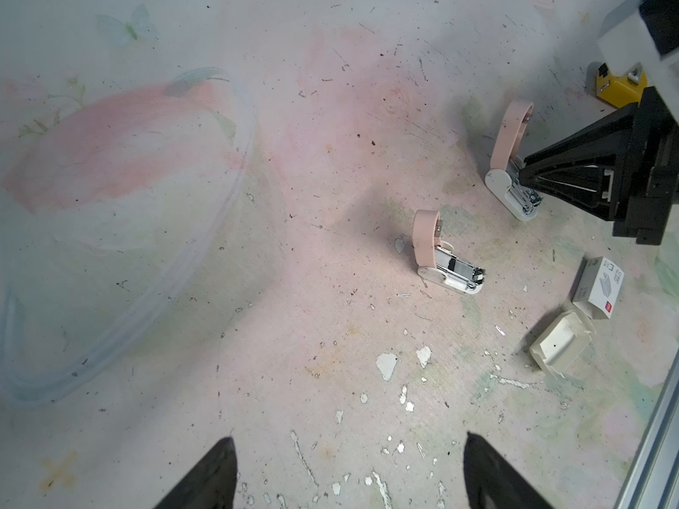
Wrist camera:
In three-dimensional space, how far apart are the point at (x=167, y=467) and the point at (x=327, y=466)? [centimetres] Digits only. 11.1
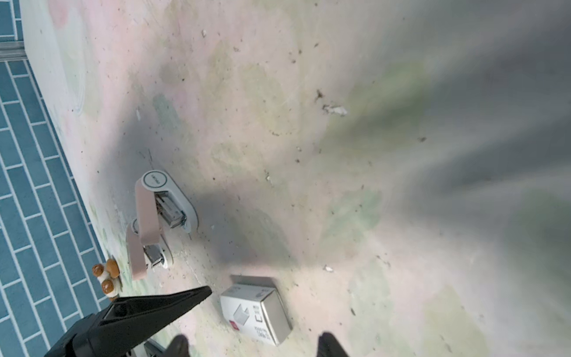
In three-dimensional space, how far apart are the point at (x=478, y=160) and the point at (x=513, y=88)? [centimetres] Digits only. 2.1
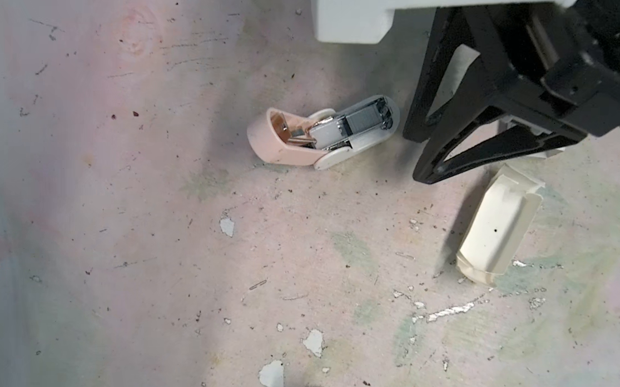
In three-dimensional space, how far apart are the point at (x=451, y=132) and the point at (x=455, y=217)? [centimetres] Digits only. 8.9
